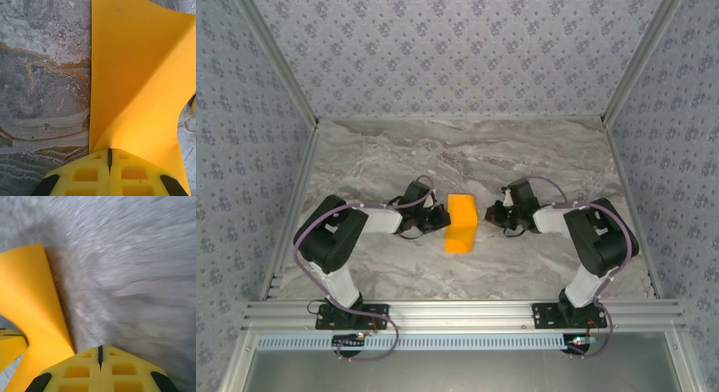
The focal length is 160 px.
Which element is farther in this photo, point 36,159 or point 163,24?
point 163,24

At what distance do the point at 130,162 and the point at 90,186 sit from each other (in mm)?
23

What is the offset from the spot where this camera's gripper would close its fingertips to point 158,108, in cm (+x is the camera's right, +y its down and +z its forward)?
(3.8, -2.7, 2.3)

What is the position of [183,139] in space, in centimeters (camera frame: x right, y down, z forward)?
(8.9, 4.3, 16.2)

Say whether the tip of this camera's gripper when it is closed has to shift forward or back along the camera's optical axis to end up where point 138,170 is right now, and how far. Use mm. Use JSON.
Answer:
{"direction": "back", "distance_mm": 24}

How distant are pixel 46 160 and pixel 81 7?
0.068 m

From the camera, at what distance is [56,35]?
6.4 centimetres

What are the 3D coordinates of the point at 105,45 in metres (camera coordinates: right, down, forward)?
(0.003, -0.025, 0.076)

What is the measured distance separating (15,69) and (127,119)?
2.50 inches

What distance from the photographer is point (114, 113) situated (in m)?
0.087

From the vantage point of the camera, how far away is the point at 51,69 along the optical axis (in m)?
0.066

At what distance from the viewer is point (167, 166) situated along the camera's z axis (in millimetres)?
147

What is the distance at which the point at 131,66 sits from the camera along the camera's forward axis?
8.6 centimetres

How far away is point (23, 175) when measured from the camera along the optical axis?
2.59 inches

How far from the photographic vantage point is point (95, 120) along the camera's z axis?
83mm

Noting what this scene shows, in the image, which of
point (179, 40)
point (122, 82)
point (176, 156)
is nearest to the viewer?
point (122, 82)

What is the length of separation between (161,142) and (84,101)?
3.45 inches

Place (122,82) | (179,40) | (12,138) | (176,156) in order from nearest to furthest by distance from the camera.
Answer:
(12,138)
(122,82)
(179,40)
(176,156)

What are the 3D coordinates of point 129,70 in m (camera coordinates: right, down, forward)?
(0.017, -0.015, 0.086)

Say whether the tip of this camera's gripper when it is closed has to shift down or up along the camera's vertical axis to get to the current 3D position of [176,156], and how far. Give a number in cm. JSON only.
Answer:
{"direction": "down", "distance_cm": 2.3}

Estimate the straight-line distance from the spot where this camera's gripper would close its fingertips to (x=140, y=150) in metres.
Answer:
0.033

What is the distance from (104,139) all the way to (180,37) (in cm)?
8.5

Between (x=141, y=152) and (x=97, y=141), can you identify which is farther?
(x=141, y=152)

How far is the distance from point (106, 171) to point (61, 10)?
0.067m

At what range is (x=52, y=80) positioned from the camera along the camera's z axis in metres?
0.067

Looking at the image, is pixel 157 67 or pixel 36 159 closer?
pixel 36 159

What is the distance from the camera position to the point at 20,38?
5.7 cm
